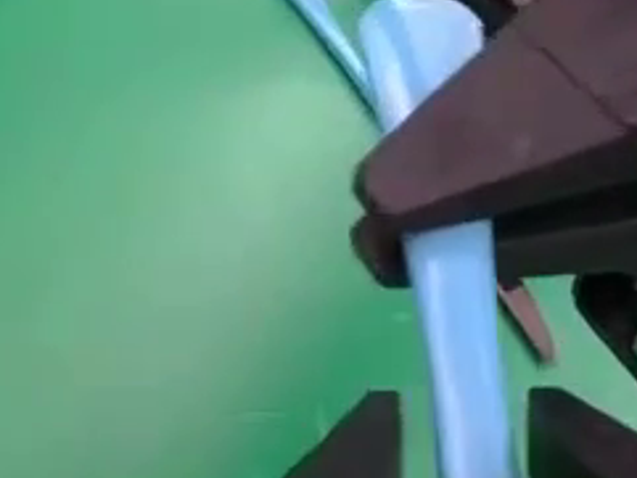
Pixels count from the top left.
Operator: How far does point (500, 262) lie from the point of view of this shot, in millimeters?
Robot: ~125 millimeters
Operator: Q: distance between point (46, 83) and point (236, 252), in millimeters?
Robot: ~81 millimeters
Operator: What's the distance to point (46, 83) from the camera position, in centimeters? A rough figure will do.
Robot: ~28 centimeters
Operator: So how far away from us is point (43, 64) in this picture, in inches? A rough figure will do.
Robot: ~11 inches
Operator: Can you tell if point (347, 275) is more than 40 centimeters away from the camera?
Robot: no
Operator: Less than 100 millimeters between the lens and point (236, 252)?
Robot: no
